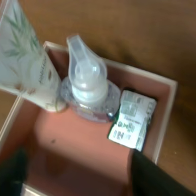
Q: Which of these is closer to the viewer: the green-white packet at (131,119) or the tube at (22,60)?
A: tube
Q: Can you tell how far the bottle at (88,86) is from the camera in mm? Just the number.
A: 181
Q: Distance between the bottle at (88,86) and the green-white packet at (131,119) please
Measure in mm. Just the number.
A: 129
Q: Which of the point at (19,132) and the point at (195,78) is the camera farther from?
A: point at (195,78)
